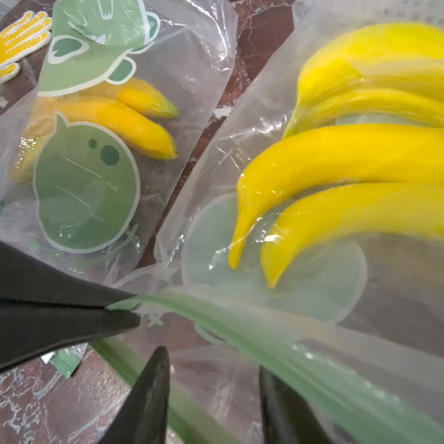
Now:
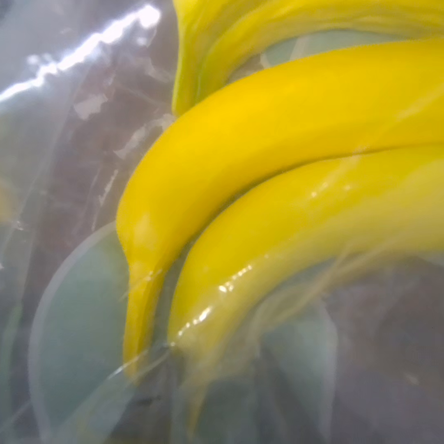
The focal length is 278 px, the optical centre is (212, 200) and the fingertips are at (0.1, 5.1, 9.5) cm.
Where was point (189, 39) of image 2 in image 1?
[301, 104]
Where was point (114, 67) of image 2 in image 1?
[242, 93]
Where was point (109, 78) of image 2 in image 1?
[237, 98]
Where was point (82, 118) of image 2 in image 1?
[217, 117]
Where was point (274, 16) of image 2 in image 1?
[350, 100]
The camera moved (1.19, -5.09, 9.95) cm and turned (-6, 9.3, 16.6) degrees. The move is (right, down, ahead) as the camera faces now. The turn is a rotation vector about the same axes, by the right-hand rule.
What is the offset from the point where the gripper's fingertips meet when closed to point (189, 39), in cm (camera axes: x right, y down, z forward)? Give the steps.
In image 1: (301, 104)
Lens distortion: small, but non-square pixels can throw off triangulation
Depth ≈ 10.3 cm
Right of the camera ≈ -0.9 cm
Down from the camera ≈ -5.6 cm
From the fingertips = (right, down, depth) - fingertips = (-0.9, -5.6, 10.3) - (0.1, 5.1, 9.5) = (-1.0, -10.7, 0.8) cm
Would the fingertips close on that exact spot? no
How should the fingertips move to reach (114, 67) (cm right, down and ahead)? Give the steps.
In image 1: (242, 93)
Lens distortion: small, but non-square pixels can throw off triangulation
Depth ≈ 16.3 cm
Right of the camera ≈ -5.8 cm
Down from the camera ≈ -7.3 cm
From the fingertips = (right, down, depth) - fingertips = (-5.8, -7.3, 16.3) - (0.1, 5.1, 9.5) = (-5.9, -12.4, 6.8) cm
Would the fingertips close on that exact spot? no
